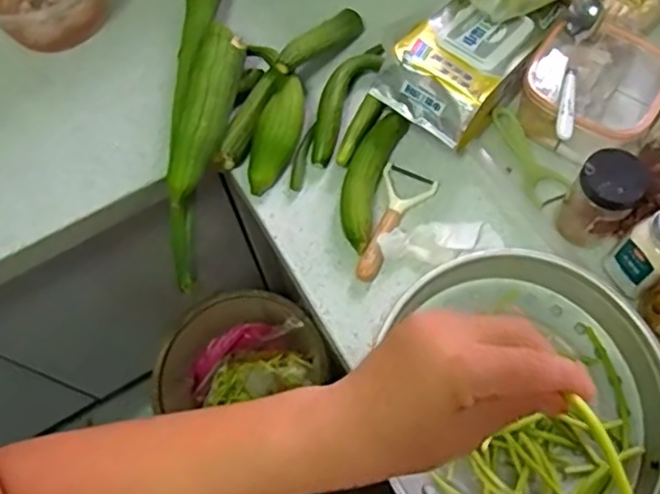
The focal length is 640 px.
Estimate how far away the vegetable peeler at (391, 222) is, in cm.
67.7
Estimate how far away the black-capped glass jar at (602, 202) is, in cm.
63.8
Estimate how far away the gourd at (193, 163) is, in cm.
69.0
